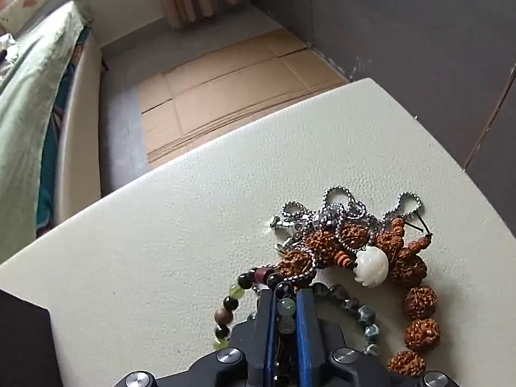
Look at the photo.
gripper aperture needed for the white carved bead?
1.6 cm
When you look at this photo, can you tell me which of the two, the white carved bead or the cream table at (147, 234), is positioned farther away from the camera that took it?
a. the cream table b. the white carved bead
a. the cream table
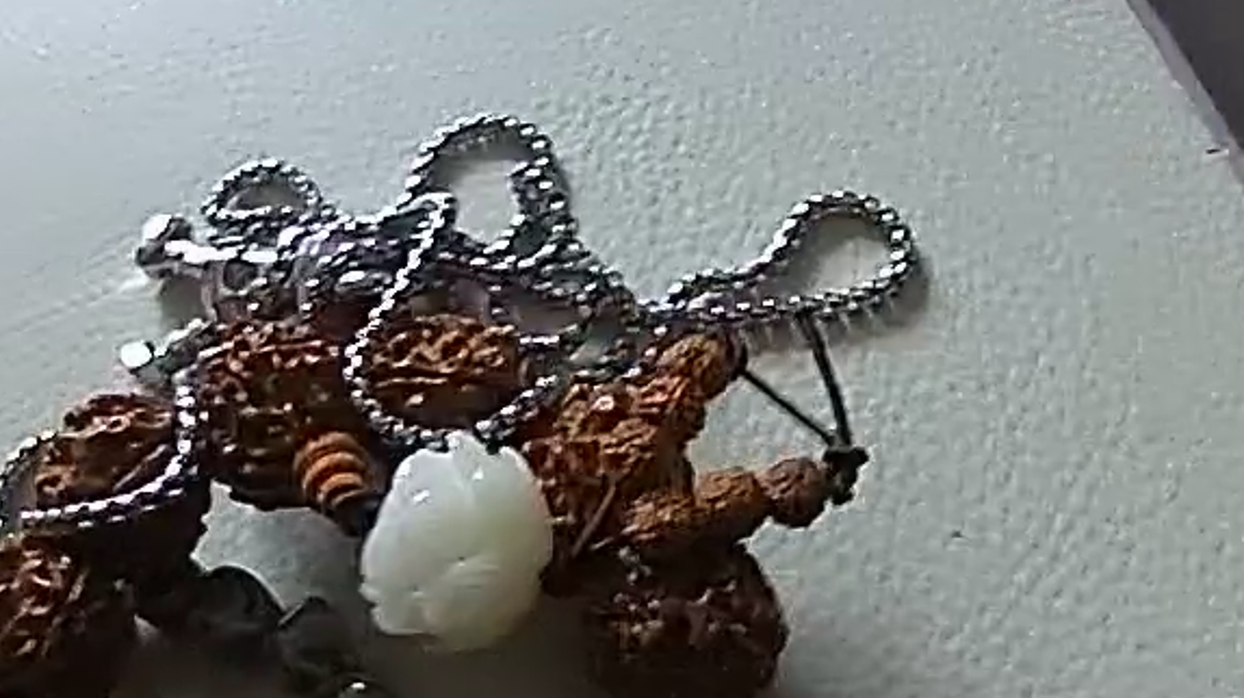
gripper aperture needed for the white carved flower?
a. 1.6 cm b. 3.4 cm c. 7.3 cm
a. 1.6 cm
